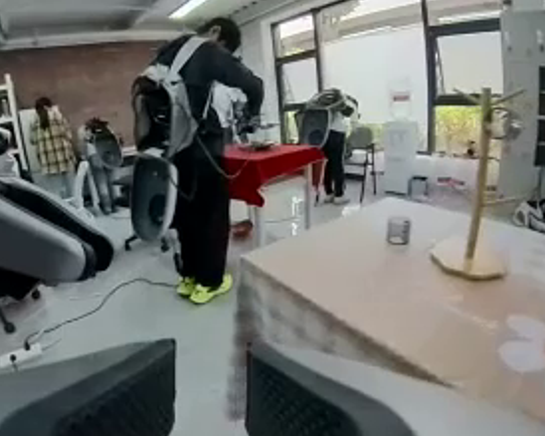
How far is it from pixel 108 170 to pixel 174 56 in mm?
2449

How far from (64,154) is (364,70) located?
410.3 centimetres

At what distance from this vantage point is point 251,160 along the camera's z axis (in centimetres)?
177.8

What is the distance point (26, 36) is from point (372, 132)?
4.842m

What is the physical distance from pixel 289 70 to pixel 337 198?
265.1 centimetres

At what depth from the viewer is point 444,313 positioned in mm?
458

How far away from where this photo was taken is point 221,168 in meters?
1.540

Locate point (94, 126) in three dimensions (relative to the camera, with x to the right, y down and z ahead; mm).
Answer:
(-2147, -1119, 3155)

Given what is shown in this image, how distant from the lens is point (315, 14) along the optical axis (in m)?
4.163

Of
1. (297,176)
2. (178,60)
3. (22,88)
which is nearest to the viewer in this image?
(178,60)

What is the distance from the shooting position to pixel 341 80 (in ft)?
13.817

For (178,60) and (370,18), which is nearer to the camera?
(178,60)

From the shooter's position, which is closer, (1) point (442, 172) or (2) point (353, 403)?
(2) point (353, 403)

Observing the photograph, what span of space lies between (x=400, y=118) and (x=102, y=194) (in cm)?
372.2

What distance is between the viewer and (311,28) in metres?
4.281

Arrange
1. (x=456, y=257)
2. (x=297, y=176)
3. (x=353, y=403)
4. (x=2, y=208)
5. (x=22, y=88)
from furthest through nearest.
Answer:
1. (x=22, y=88)
2. (x=297, y=176)
3. (x=456, y=257)
4. (x=2, y=208)
5. (x=353, y=403)

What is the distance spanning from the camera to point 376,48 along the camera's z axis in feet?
12.178

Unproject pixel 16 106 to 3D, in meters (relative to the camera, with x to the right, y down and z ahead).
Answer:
(-3.604, -1.591, 3.180)

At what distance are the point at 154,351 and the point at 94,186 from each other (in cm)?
371.8

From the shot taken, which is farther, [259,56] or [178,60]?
[259,56]

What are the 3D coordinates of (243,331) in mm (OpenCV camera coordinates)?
(-68, 291, 747)

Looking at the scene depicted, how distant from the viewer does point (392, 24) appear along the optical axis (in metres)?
3.463

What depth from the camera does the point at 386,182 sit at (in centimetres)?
361.0
